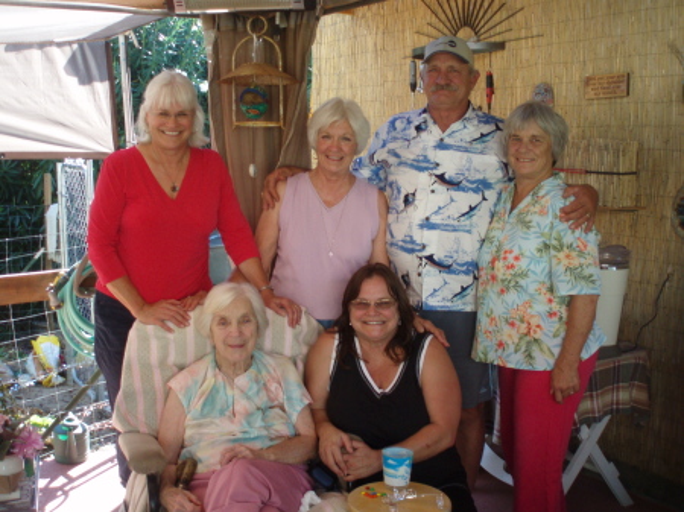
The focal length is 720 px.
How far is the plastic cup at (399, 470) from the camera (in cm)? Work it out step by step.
Opposite edges: (397, 446), (397, 501)
Real size: about 15.3 cm
Size in pixels = 501 - 446 = 55 px
Depth = focal length * real size / size in pixels = 720 * 15.3 / 55 = 200.3 cm
